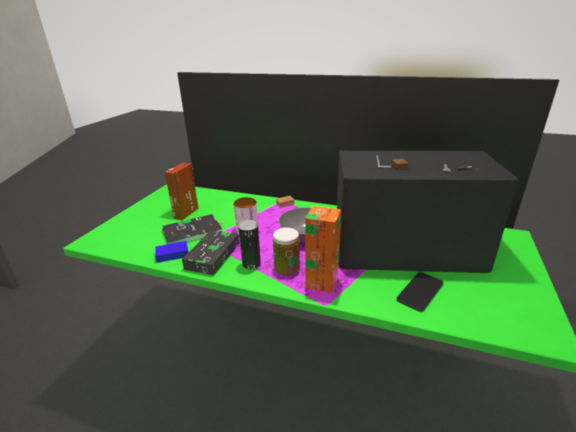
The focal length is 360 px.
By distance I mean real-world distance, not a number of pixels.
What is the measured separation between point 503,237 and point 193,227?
98.5 centimetres

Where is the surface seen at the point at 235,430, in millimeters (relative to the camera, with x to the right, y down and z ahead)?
(-195, 789, 1327)

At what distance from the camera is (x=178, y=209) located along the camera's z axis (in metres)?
1.25

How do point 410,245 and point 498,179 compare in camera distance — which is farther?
point 410,245

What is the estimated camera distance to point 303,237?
1.06 metres

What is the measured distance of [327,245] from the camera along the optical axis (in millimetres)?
844

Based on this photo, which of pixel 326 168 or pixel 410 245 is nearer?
pixel 410 245

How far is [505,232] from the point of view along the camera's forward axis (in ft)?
3.75

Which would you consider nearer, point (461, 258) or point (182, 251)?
point (461, 258)

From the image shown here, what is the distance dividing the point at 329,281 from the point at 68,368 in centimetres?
137.5

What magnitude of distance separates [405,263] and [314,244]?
0.930 ft

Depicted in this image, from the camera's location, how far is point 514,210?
1331mm

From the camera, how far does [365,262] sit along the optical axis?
3.211ft

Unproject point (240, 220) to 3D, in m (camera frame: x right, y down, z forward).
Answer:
(-0.150, 0.015, 1.131)

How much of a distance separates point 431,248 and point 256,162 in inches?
35.60

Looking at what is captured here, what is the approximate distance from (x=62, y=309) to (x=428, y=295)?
6.188ft

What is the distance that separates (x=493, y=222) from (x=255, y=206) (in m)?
0.66

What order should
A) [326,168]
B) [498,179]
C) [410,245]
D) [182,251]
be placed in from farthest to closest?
[326,168], [182,251], [410,245], [498,179]

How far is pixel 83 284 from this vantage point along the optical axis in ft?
6.91

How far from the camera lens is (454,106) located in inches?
48.92

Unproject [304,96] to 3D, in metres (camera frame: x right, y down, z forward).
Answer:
(0.063, -0.467, 1.402)

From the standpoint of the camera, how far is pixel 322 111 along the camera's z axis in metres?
1.40

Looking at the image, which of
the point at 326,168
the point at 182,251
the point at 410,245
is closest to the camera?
the point at 410,245
